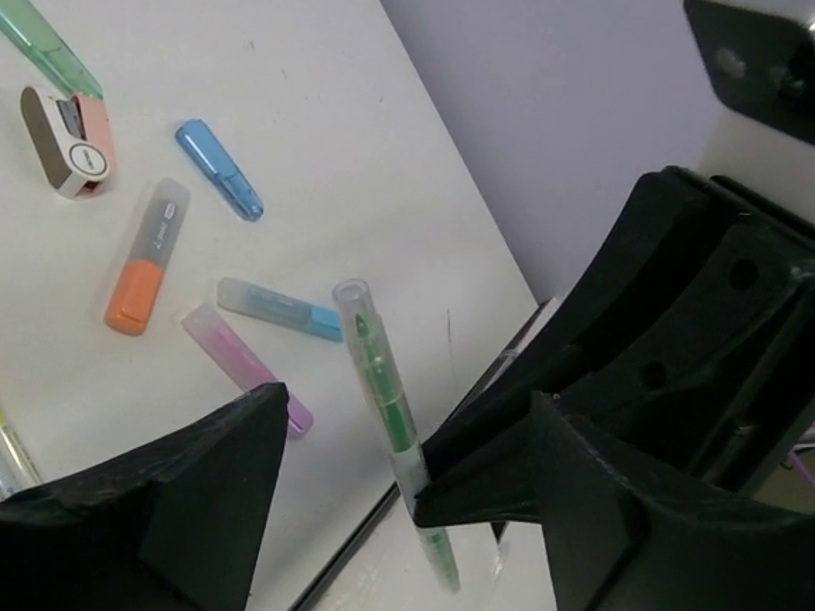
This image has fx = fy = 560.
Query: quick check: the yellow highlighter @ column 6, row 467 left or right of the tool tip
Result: left
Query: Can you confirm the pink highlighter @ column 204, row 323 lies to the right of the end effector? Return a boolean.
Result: False
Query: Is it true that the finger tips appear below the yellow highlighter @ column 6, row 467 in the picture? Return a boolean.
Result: False
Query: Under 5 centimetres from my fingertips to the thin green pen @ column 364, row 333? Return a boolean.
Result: True
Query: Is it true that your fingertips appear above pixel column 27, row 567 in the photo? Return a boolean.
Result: True
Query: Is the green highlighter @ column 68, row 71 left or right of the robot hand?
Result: left
